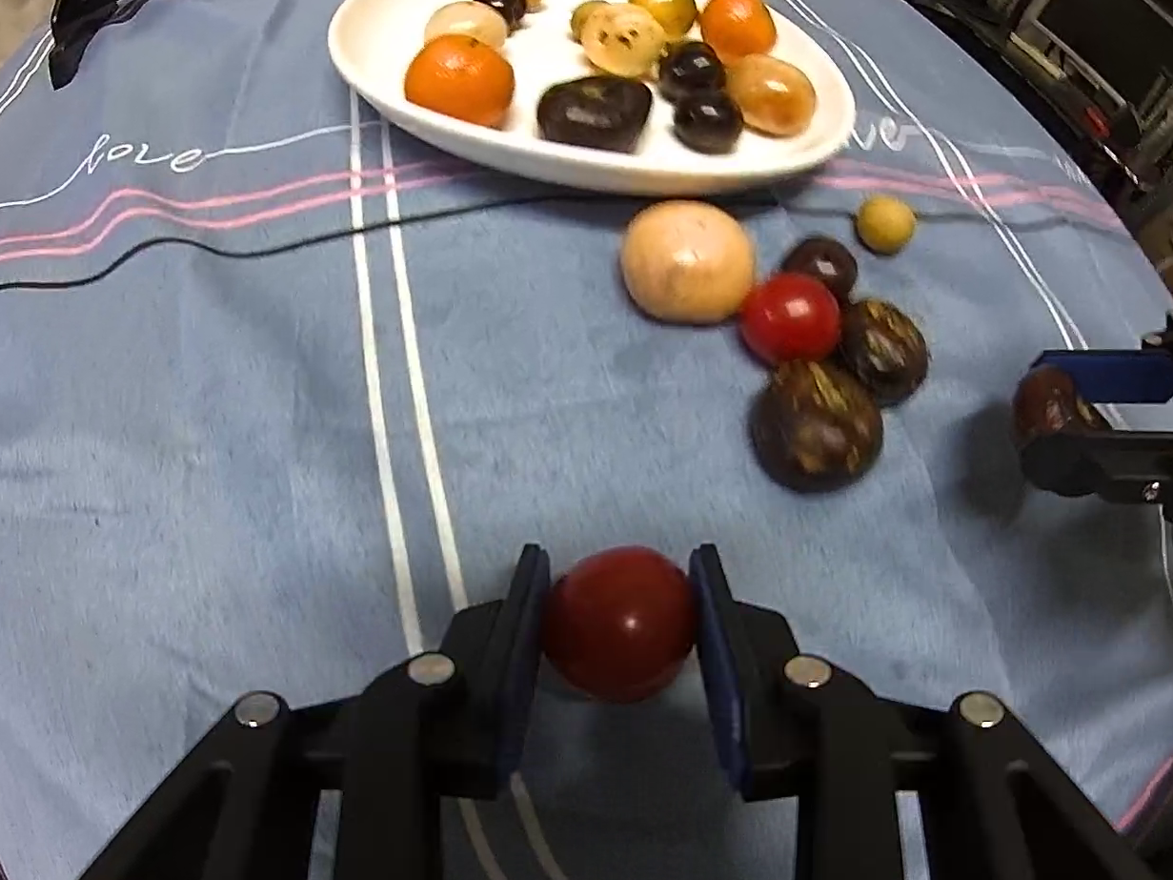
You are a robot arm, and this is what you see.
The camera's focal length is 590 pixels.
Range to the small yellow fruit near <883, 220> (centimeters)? 22.5 cm.
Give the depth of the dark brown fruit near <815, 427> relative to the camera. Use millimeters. 161 mm.
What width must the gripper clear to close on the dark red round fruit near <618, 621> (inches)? 1.1 in.
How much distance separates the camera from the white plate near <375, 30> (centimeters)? 22.6 cm.
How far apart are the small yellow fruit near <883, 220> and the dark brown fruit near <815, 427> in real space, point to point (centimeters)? 12.3 cm.
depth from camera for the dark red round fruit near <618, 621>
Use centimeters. 10.2 cm.
